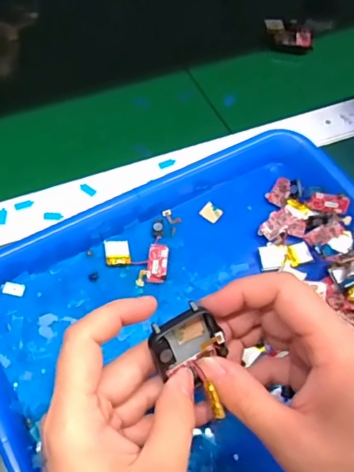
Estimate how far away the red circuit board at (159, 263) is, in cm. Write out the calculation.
Opposite edges: (158, 243), (155, 283)
True span ≈ 3.2 cm
Span in the image = √((158 − 155)² + (283 − 243)²) = 40 px
Focal length ≈ 470 px
Depth = focal length × true span ÷ span in the image = 470 × 3.2 ÷ 40 = 37.6 cm
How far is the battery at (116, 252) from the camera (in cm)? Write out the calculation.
Opposite edges: (104, 253), (130, 253)
True span ≈ 2.1 cm
Span in the image = 130 − 104 = 26 px
Depth = focal length × true span ÷ span in the image = 470 × 2.1 ÷ 26 = 38.0 cm
